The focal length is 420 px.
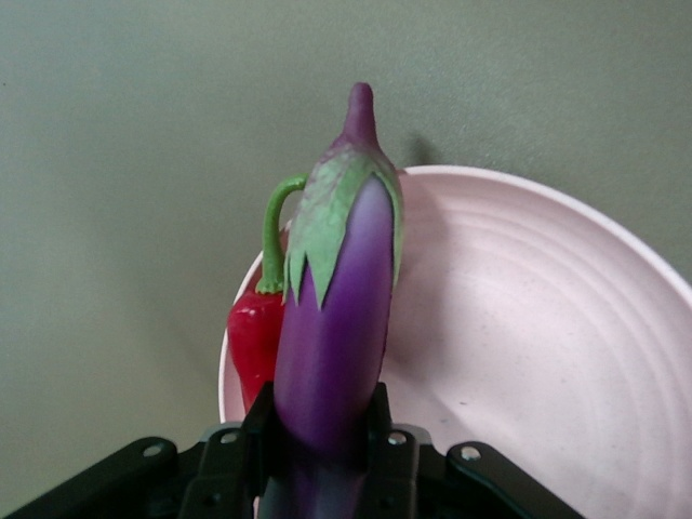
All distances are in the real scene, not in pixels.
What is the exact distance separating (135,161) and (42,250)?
0.135 meters

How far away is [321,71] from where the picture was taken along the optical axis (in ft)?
0.664

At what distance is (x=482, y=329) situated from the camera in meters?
0.164

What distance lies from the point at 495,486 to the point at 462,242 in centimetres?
9.1

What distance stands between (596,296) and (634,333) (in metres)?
0.016

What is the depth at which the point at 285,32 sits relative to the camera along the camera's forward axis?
21.1 cm

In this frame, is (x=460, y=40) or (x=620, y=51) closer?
(x=620, y=51)

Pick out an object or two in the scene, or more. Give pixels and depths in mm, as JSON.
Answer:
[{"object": "chili pepper", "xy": [255, 330], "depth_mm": 170}, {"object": "eggplant", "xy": [330, 323], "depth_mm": 121}]

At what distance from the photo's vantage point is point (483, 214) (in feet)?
0.508

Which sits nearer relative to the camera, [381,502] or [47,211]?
[381,502]

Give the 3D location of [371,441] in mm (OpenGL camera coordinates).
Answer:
(6, -52, -122)

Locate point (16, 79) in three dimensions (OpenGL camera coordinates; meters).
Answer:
(-0.274, 0.152, -0.343)

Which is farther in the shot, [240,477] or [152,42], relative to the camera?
[152,42]

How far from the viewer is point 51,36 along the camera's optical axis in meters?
0.316

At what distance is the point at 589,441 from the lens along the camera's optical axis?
0.147 meters

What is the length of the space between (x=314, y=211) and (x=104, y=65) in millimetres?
256

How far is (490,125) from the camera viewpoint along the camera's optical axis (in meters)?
0.165

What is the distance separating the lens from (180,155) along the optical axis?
0.829 feet
